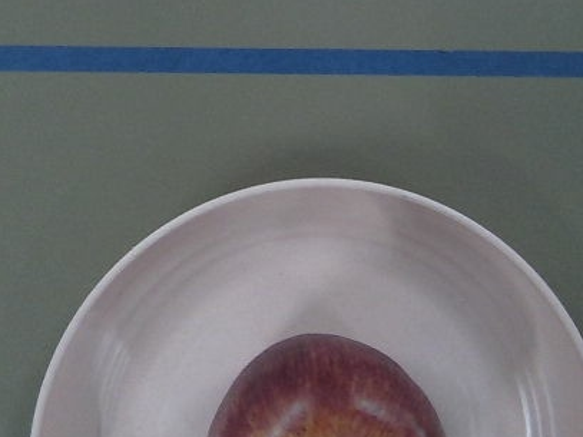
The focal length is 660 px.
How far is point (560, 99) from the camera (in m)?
0.26
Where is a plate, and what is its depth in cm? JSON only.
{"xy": [370, 262], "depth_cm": 25.0}
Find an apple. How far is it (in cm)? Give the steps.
Position in the image: (323, 427)
Edges: (212, 423), (439, 423)
Size in the image = 439 - 212 = 227 px
Actual size ~ 6.7 cm
Distance from the camera = focal length * actual size / size in the image = 660 * 6.7 / 227 = 19.5 cm
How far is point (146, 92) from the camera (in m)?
0.26
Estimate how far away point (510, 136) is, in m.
0.26
